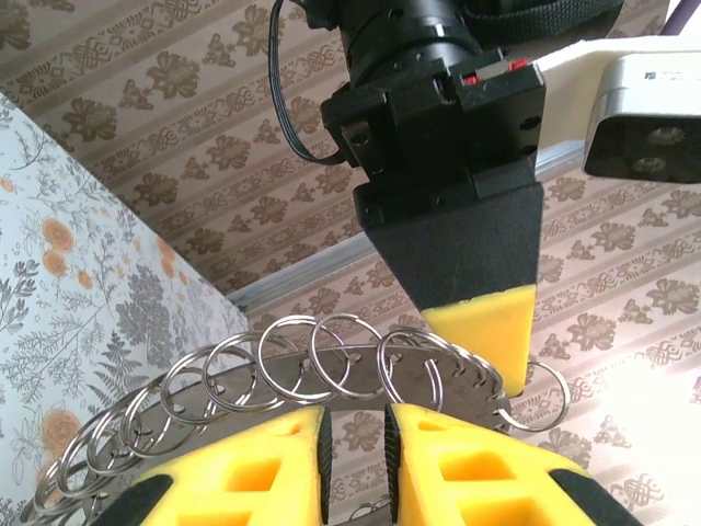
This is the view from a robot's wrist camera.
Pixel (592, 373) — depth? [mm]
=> 642
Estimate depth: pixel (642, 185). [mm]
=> 788
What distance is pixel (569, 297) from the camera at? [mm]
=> 719
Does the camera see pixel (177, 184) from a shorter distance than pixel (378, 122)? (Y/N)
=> N
